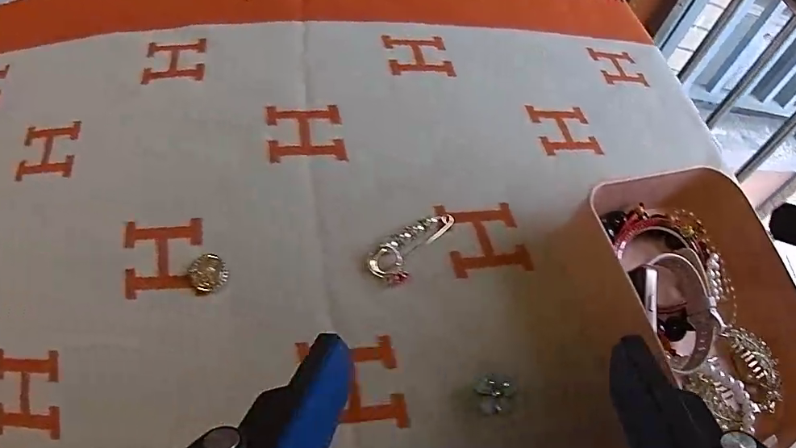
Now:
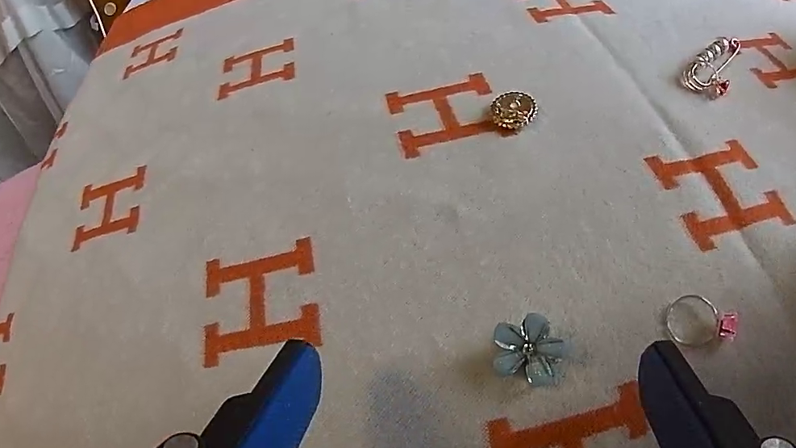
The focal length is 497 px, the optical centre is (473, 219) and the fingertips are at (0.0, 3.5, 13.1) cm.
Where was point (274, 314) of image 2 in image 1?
[34, 406]
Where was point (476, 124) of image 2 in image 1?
[180, 277]
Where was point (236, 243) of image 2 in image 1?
[13, 338]
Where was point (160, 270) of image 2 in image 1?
out of view
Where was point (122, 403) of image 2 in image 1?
out of view
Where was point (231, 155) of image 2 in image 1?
[16, 247]
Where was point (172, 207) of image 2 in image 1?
out of view
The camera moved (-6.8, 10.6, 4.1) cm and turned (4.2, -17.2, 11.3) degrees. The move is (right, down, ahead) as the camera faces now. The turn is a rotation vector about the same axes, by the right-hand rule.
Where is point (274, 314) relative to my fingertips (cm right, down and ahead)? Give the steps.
In image 1: (34, 406)
Lens distortion: too large to triangulate
Depth by eye: about 15.7 cm
Right of the camera: about -6.8 cm
Down from the camera: about 3.2 cm
Offset = (right, down, depth) - fingertips = (-6.8, 3.2, 15.7) - (0.0, 3.5, 13.1) = (-6.8, -0.3, 2.6) cm
Is that point where the fingertips would close? no
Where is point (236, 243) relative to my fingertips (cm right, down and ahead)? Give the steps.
In image 1: (13, 338)
Lens distortion: too large to triangulate
Depth by eye: about 17.7 cm
Right of the camera: about -9.2 cm
Down from the camera: about 0.9 cm
Offset = (right, down, depth) - fingertips = (-9.2, 0.9, 17.7) - (0.0, 3.5, 13.1) = (-9.2, -2.6, 4.6) cm
Is that point where the fingertips would close? no
